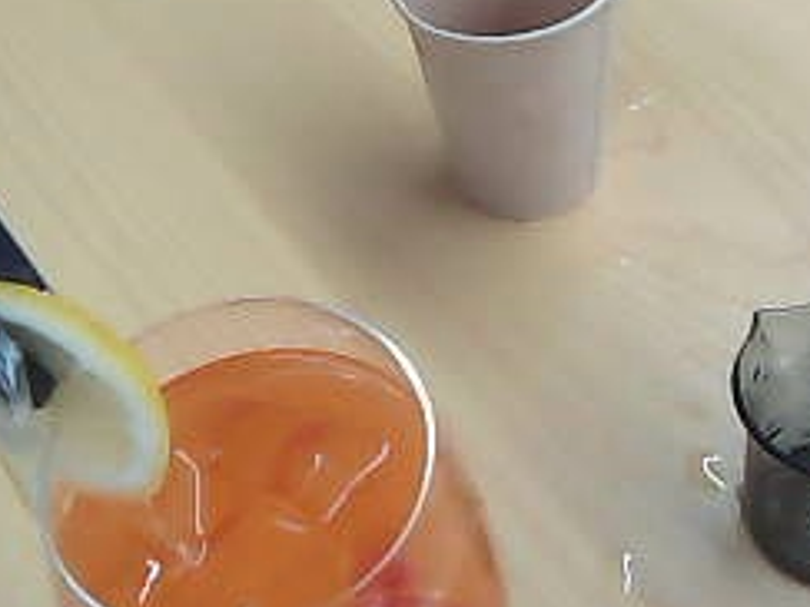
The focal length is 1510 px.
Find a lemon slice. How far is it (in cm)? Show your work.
Location: (104, 422)
Endpoints: (38, 290), (130, 493)
Size in the image = sqrt((130 - 38)^2 + (493 - 290)^2) = 223 px
Actual size ≈ 3.7 cm
Distance = focal length * actual size / size in the image = 1510 * 3.7 / 223 = 25.1 cm
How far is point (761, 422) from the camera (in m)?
0.410
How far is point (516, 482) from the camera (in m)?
0.457
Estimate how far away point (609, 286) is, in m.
0.501
